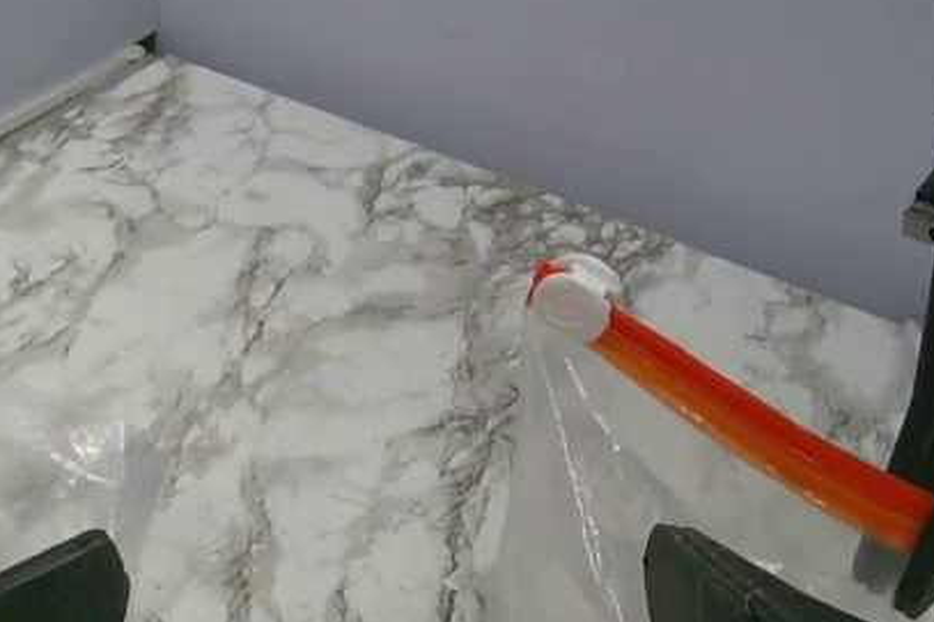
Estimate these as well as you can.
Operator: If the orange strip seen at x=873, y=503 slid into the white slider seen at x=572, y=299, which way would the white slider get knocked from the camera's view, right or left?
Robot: Left.
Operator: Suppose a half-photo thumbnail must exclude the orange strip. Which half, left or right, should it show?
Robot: Left.
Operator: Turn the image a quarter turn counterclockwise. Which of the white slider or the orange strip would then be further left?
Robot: The white slider.
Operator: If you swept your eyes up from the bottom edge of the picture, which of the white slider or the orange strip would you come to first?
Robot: The orange strip.
